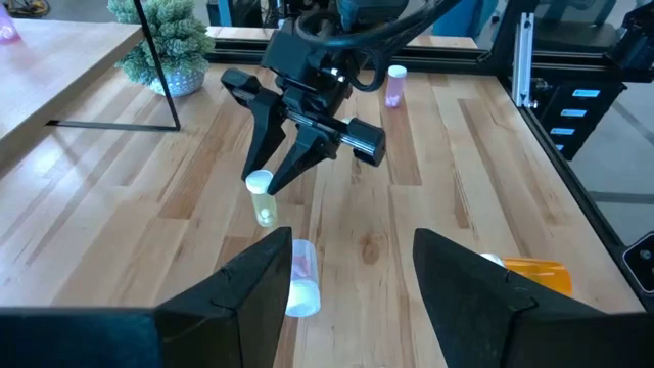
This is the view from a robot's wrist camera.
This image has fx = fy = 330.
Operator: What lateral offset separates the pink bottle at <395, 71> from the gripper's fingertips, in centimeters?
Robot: right: 8.8 cm
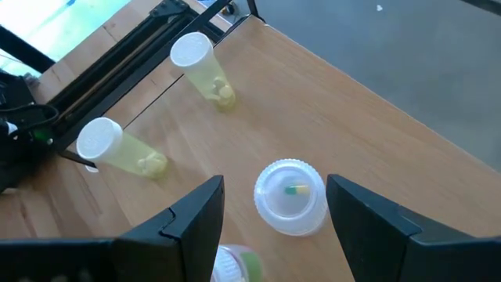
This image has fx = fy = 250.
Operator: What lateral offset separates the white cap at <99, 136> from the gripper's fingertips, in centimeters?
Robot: left: 10.2 cm
